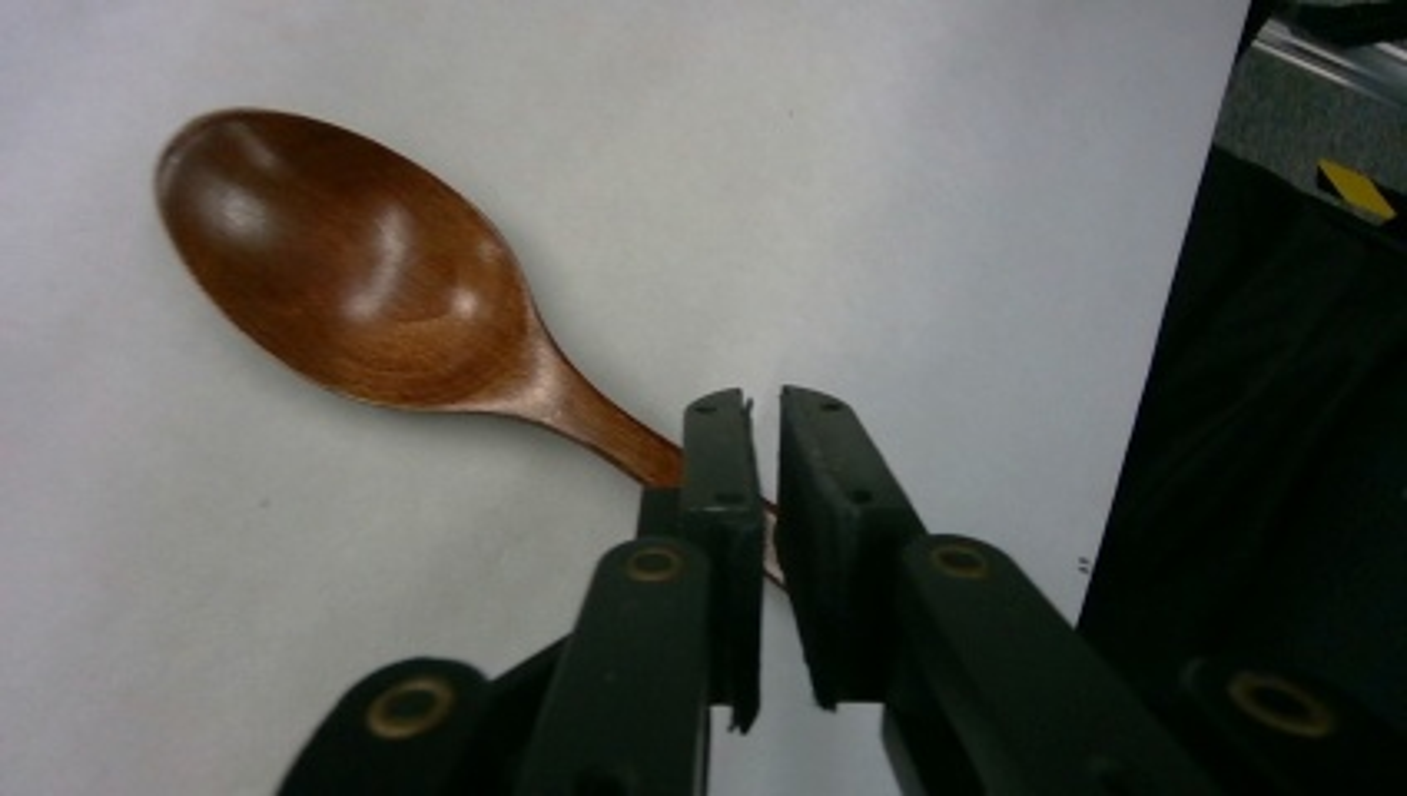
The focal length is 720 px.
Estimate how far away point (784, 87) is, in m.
0.151
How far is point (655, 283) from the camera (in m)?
0.139
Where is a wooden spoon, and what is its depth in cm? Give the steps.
Location: (350, 260)
Edge pixels: (366, 400), (486, 220)
Span in pixels = √((486 - 366)² + (400 - 220)²) = 216 px
Physical span ≈ 3.6 cm
Depth = focal length × physical span / span in pixels = 720 × 3.6 / 216 = 12.0 cm
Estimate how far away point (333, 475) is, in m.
0.125
